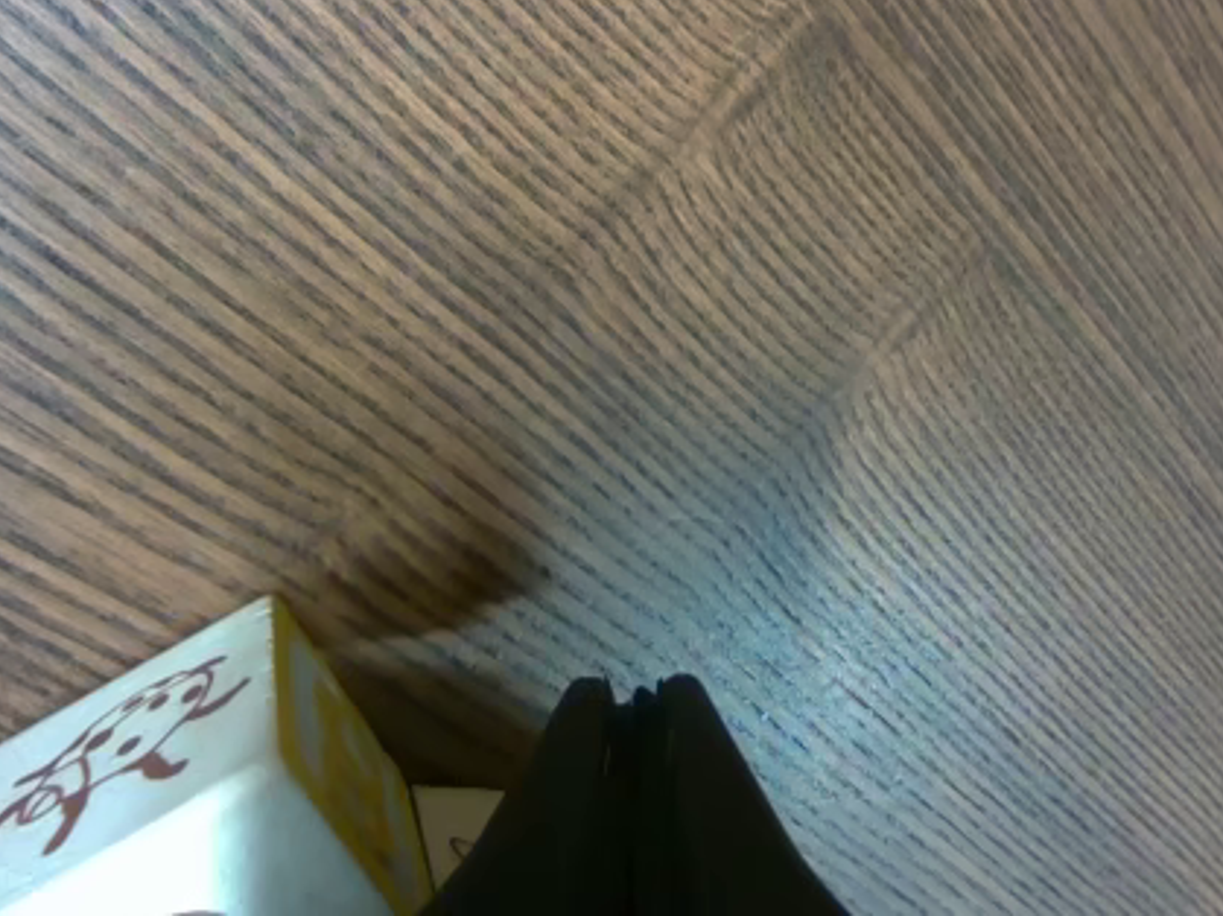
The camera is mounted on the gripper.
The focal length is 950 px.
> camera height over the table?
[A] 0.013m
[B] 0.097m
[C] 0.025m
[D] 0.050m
[B] 0.097m
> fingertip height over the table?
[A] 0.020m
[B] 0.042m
[A] 0.020m
